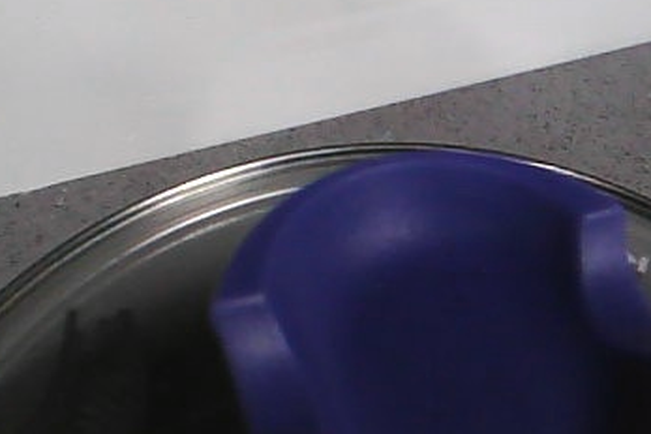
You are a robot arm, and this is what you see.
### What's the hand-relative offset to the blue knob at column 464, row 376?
right by 0.005 m / up by 0.003 m / back by 0.004 m

